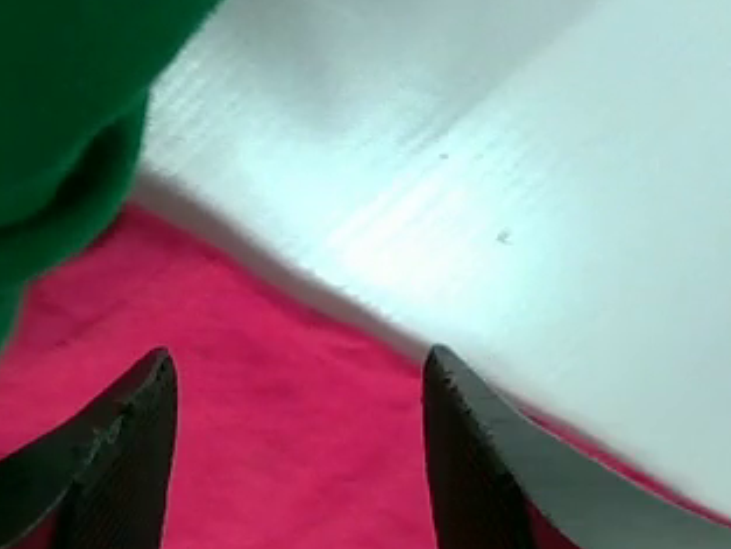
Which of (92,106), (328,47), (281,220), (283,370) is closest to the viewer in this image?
(92,106)

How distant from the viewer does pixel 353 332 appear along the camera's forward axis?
201 millimetres

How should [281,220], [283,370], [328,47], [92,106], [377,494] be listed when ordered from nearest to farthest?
[92,106]
[328,47]
[281,220]
[283,370]
[377,494]

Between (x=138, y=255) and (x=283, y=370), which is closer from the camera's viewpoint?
(x=138, y=255)

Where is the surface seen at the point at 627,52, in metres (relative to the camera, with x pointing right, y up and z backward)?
(0.048, 0.041, -0.170)

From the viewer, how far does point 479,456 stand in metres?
0.10

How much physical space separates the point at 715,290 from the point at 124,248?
14.3 cm

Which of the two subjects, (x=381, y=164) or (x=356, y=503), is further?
(x=356, y=503)

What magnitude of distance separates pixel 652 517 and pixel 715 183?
13.4 centimetres

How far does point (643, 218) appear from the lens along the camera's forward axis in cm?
20.2

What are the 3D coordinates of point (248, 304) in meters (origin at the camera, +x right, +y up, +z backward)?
(-0.024, -0.006, -0.184)

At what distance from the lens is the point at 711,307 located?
231mm

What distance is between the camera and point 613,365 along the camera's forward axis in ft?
0.78

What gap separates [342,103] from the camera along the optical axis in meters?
0.16

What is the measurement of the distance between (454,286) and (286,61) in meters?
0.07

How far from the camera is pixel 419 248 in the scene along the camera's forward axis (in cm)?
19.1

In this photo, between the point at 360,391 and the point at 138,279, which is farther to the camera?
the point at 360,391

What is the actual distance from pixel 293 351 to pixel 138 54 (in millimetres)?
98

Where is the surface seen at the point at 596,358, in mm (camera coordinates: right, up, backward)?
(57, -21, -232)

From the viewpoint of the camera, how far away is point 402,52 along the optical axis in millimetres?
158

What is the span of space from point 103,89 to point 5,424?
10.6cm

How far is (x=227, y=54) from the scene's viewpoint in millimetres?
149

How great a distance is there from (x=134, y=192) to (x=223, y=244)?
21 mm
